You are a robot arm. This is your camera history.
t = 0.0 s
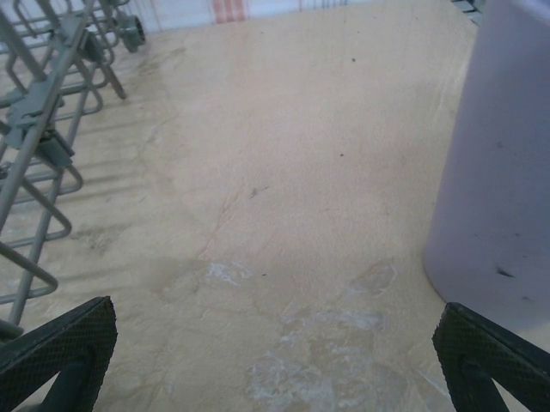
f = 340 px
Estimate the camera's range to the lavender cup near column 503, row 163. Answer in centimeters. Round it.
approx. 9 centimetres
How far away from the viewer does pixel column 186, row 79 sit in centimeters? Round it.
approx. 30 centimetres
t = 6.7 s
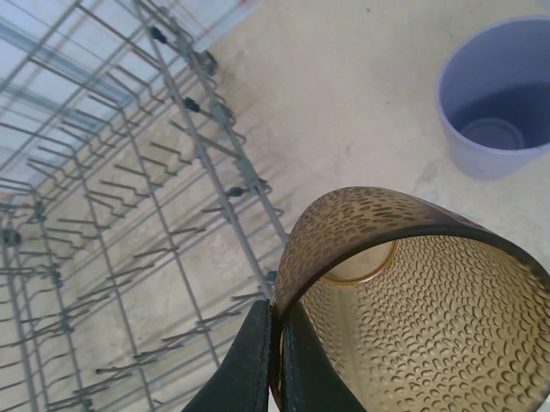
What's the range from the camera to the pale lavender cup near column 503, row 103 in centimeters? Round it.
approx. 29 centimetres
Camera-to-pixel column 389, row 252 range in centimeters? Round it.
approx. 15 centimetres
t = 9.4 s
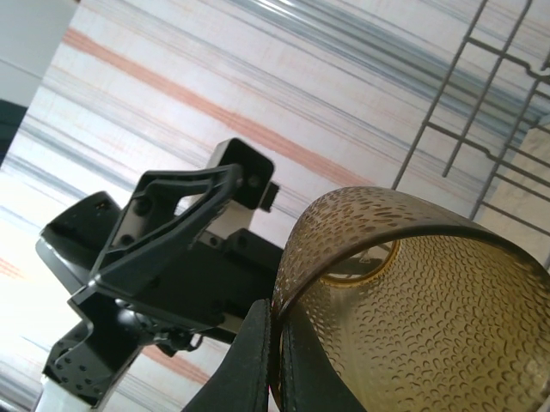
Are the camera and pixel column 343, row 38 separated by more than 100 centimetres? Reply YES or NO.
NO
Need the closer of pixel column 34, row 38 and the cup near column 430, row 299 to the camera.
the cup near column 430, row 299
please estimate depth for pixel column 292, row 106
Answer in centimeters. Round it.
approx. 70 centimetres
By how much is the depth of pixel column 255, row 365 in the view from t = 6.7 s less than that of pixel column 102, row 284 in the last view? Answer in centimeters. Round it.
10 centimetres
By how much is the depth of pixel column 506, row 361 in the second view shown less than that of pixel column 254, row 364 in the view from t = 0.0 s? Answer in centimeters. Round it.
5 centimetres
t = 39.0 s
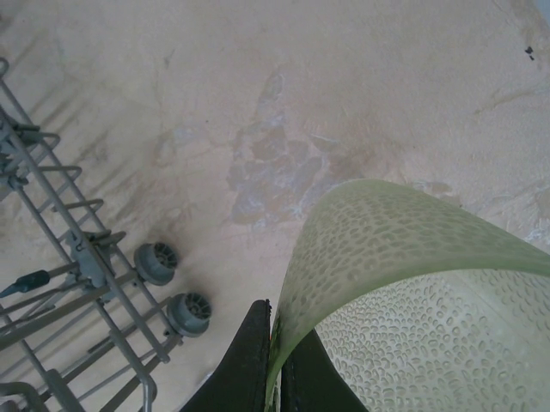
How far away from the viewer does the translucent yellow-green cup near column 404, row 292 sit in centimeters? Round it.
approx. 13 centimetres
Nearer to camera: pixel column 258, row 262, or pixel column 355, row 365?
pixel column 355, row 365
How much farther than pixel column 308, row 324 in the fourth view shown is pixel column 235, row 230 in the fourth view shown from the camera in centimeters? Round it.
approx. 20 centimetres
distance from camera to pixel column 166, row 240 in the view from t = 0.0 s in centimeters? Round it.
approx. 20 centimetres
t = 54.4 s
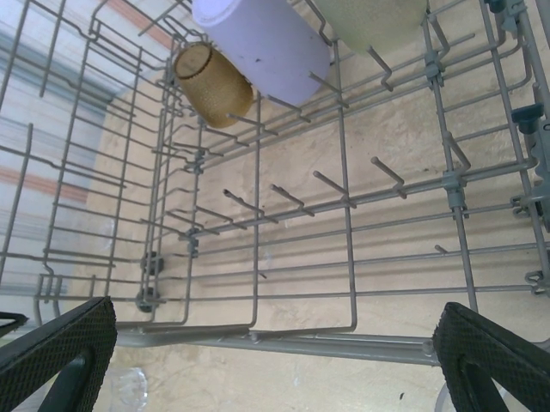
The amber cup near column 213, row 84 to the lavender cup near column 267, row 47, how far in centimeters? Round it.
approx. 9 centimetres
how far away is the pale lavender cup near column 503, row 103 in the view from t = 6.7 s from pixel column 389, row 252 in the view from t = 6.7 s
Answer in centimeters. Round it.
approx. 23 centimetres
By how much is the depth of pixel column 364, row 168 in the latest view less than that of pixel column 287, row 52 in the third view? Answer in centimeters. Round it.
36 centimetres
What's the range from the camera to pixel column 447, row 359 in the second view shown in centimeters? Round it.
approx. 11 centimetres
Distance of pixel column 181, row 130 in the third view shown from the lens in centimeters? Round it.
approx. 73 centimetres
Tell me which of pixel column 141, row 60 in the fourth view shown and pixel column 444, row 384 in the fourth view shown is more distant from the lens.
pixel column 141, row 60 in the fourth view shown
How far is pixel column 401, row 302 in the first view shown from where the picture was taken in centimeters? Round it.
approx. 16 centimetres
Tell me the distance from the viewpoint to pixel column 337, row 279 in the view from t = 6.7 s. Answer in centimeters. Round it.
approx. 16 centimetres
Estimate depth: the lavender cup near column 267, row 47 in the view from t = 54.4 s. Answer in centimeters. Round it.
approx. 30 centimetres
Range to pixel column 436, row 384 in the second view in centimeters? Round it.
approx. 11 centimetres
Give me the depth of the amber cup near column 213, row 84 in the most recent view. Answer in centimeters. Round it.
approx. 37 centimetres
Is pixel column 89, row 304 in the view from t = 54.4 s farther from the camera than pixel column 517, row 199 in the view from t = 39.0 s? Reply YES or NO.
NO
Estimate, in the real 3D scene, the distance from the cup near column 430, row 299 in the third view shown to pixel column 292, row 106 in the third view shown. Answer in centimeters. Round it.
approx. 62 centimetres
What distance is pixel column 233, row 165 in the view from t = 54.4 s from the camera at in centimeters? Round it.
approx. 47 centimetres
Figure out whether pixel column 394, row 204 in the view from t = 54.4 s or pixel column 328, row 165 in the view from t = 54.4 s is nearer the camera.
pixel column 394, row 204 in the view from t = 54.4 s
